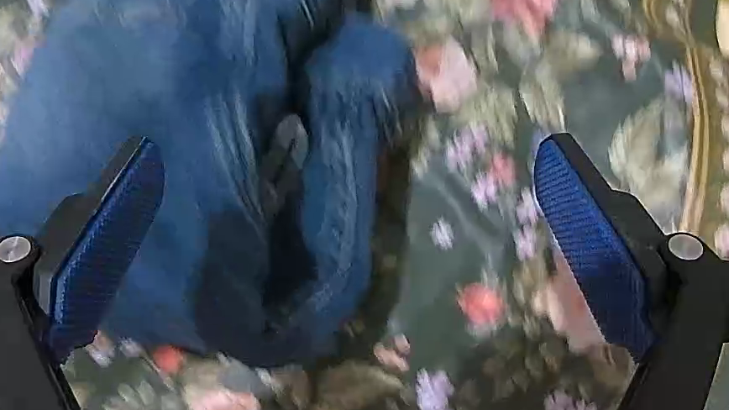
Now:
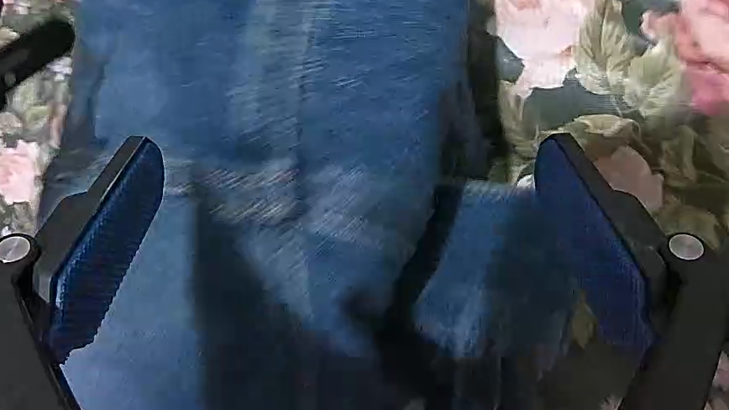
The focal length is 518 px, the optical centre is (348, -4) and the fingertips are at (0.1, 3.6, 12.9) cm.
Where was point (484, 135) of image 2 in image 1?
[359, 18]
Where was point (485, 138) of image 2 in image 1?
[360, 18]
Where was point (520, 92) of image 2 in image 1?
[385, 3]
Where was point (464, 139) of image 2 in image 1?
[346, 13]
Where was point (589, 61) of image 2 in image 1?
out of view
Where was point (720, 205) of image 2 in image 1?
[516, 84]
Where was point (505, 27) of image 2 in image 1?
out of view
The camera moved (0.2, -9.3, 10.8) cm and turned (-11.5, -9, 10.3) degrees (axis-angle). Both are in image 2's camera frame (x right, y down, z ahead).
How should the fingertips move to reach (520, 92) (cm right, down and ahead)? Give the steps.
Match in image 1: (385, 3)
Lens distortion: small
Without the rotation = (385, 3) rotated by (11.5, 9, -10.3) degrees = (461, -118)
Shift in y = -118 - 92 = -210 px
Pixels from centre = -118 - (-4) = -114 px
Depth = (focal length * move down - pixels from centre * move ahead) / shift = (518 * (-9.3) - (-114) * 10.8) / (-210) = (-4817.4 - (-1231.2)) / (-210) = -3586.2 / (-210) = 17.1 cm
Right of the camera ≈ 6.0 cm
Down from the camera ≈ 3.3 cm
Offset = (right, down, depth) - fingertips = (6.0, 3.3, 17.1) - (0.1, 3.6, 12.9) = (5.9, -0.3, 4.2) cm
Is that point where the fingertips would close? no
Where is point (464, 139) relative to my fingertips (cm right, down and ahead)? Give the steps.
Match in image 1: (346, 13)
Lens distortion: small
Without the rotation = (346, 13) rotated by (11.5, 9, -10.3) degrees = (422, -99)
Shift in y = -99 - 139 = -238 px
Pixels from centre = -99 - (-4) = -95 px
Depth = (focal length * move down - pixels from centre * move ahead) / shift = (518 * (-9.3) - (-95) * 10.8) / (-238) = (-4817.4 - (-1026)) / (-238) = -3791.4 / (-238) = 15.9 cm
Right of the camera ≈ 3.7 cm
Down from the camera ≈ 4.6 cm
Offset = (right, down, depth) - fingertips = (3.7, 4.6, 15.9) - (0.1, 3.6, 12.9) = (3.6, 1.0, 3.0) cm
Is that point where the fingertips would close? no
